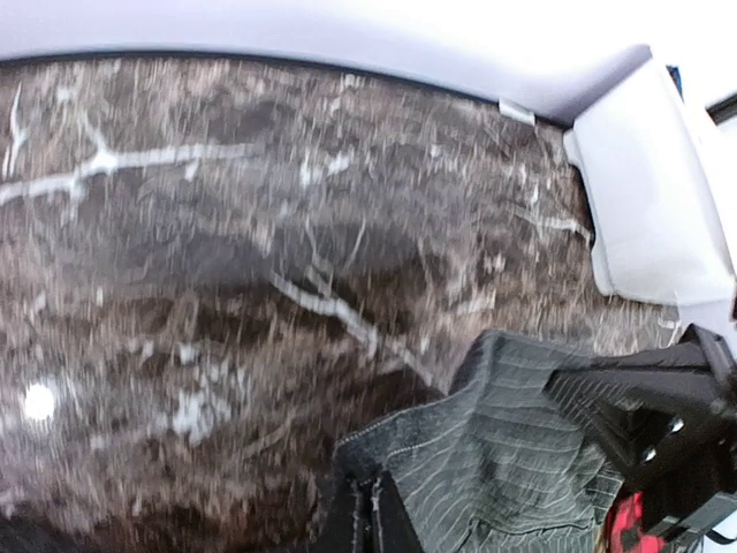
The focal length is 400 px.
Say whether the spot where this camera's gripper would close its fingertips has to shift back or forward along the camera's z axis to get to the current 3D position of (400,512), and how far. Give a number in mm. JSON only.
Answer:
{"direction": "back", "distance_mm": 22}

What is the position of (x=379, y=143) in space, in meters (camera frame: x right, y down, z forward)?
(0.016, -0.105, 0.298)

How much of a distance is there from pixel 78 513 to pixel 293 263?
199 mm

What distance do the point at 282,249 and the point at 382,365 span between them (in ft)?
0.322

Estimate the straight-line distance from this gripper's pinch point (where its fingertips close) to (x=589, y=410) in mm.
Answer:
125

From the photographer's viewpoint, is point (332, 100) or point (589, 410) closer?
point (589, 410)

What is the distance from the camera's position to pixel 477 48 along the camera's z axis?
328mm

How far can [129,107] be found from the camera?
217 millimetres

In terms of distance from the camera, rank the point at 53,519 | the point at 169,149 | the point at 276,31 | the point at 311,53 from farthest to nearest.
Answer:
the point at 311,53, the point at 276,31, the point at 169,149, the point at 53,519

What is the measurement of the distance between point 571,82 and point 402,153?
0.890ft

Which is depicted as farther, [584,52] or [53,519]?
[584,52]

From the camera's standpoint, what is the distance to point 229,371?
0.211 meters

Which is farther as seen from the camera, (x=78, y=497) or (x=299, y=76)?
(x=299, y=76)

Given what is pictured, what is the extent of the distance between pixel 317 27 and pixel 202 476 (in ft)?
1.079

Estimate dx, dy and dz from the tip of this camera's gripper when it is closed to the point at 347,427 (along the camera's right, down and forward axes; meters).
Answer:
(-0.009, 0.038, 0.139)

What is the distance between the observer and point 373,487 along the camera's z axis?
0.280 ft

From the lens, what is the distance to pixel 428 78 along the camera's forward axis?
36.7 cm

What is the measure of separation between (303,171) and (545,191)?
0.269 meters

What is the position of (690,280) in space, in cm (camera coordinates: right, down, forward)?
(32.2, 0.3, 28.9)

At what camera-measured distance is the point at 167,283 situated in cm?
20.6

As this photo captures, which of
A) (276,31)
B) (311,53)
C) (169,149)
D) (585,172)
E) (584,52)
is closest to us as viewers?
(169,149)

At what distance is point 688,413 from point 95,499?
11.39 inches

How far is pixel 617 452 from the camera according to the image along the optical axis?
14.8cm

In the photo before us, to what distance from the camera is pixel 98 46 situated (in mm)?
228

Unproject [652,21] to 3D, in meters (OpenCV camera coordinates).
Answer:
(0.307, -0.268, 0.271)

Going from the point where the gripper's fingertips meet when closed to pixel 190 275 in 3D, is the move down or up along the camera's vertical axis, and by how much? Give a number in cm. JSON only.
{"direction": "up", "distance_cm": 5.5}

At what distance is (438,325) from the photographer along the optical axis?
11.03 inches
